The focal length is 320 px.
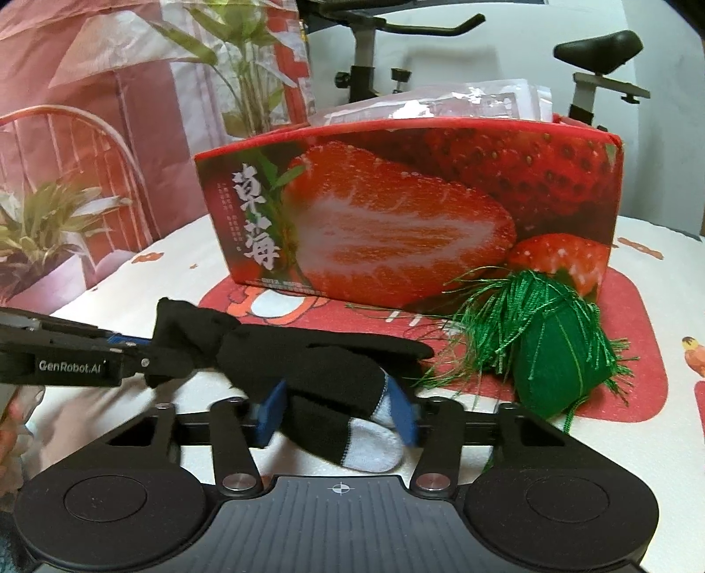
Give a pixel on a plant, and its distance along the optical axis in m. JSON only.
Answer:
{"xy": [238, 71], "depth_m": 0.525}

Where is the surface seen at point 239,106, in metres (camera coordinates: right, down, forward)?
(-0.200, -0.410, 0.558)

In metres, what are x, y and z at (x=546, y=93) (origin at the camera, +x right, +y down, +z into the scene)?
(0.226, -0.232, 0.245)

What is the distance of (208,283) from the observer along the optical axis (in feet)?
1.067

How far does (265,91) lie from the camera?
0.596m

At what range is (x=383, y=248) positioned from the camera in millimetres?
207

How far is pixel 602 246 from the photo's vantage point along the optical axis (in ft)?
0.433

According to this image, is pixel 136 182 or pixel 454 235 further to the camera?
pixel 136 182

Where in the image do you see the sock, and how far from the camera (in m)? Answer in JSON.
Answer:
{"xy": [317, 375], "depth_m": 0.146}

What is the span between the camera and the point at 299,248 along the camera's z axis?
244 millimetres

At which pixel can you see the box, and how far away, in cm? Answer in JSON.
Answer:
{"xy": [419, 216], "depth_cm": 18.2}

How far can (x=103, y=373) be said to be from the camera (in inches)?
4.97

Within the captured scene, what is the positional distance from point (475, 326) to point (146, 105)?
57.0 centimetres

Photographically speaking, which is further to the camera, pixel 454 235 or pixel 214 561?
pixel 454 235

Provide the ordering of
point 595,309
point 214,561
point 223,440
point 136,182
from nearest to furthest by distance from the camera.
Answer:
point 214,561 → point 223,440 → point 595,309 → point 136,182

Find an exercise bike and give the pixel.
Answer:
[591,84]

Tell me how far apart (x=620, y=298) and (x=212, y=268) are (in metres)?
0.404

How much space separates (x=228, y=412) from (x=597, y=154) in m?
0.191

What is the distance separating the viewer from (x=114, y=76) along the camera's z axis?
328mm

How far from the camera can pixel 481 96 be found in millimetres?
272

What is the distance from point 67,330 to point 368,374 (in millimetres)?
209
